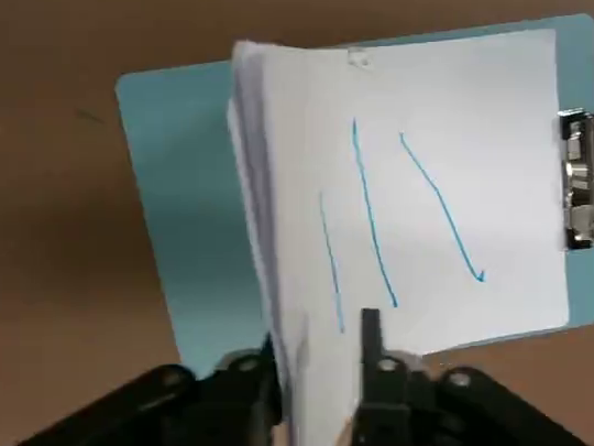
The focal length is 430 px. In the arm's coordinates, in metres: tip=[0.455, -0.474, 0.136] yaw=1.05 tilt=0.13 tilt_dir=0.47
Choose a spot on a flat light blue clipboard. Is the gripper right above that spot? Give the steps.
Flat light blue clipboard: at (180, 177)
Going straight down, the gripper lands at: (331, 331)
Offset right in the picture ~ -0.091 m
Offset up in the picture ~ 0.038 m
Picture right, in the arm's axes = (cos(yaw), sin(yaw)) = (cos(1.05), sin(1.05)) = (0.498, 0.867)
Picture up, in the arm's axes = (-sin(yaw), cos(yaw)) = (-0.867, 0.498)
Move = offset right * picture right + offset up * picture up = -0.091 * (0.498, 0.867) + 0.038 * (-0.867, 0.498) = (-0.078, -0.060) m
Target = tip + move = (0.455, -0.474) + (-0.078, -0.060) = (0.377, -0.534) m
Length of the move = sqrt((-0.078)**2 + (-0.060)**2) = 0.098 m
Lined up (within 0.02 m)? 0.098 >= 0.02, so no
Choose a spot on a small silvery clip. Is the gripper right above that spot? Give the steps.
Small silvery clip: at (581, 180)
Going straight down, the gripper lands at: (331, 331)
Offset right in the picture ~ 0.181 m
Offset up in the picture ~ 0.031 m
Picture right, in the arm's axes = (cos(yaw), sin(yaw)) = (cos(1.05), sin(1.05)) = (0.498, 0.867)
Picture up, in the arm's axes = (-sin(yaw), cos(yaw)) = (-0.867, 0.498)
Move = offset right * picture right + offset up * picture up = 0.181 * (0.498, 0.867) + 0.031 * (-0.867, 0.498) = (0.063, 0.172) m
Target = tip + move = (0.455, -0.474) + (0.063, 0.172) = (0.518, -0.302) m
Length of the move = sqrt(0.063**2 + 0.172**2) = 0.183 m
Lined up (within 0.02 m)? 0.183 >= 0.02, so no
